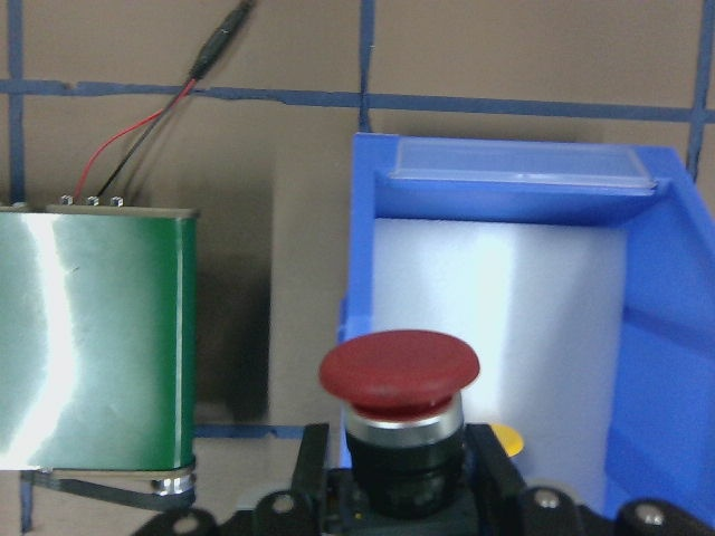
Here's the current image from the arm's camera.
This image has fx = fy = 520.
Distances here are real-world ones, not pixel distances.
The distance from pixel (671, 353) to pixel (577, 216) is 99mm.
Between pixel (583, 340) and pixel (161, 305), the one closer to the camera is pixel (161, 305).
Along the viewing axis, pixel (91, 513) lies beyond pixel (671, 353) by 88mm.
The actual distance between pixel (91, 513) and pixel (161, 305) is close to 203mm.
